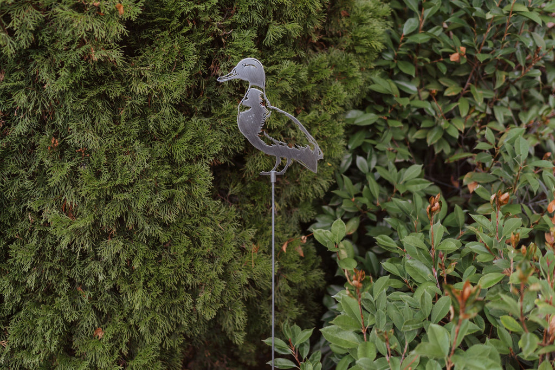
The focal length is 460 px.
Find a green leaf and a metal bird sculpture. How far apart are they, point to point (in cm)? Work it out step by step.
Green leaf: pixel (341, 337), depth: about 81.1 cm
Metal bird sculpture: pixel (259, 116), depth: about 86.4 cm
Offset in the image plane: about 42.1 cm
Depth offset = 86.4 - 81.1 = 5.3 cm
Straight-line distance = sqrt(offset in the image plane^2 + depth offset^2) = sqrt(42.1^2 + 5.3^2) = 42.4 cm
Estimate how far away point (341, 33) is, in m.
1.113
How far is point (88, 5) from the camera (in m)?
0.782
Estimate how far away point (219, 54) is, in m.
0.926
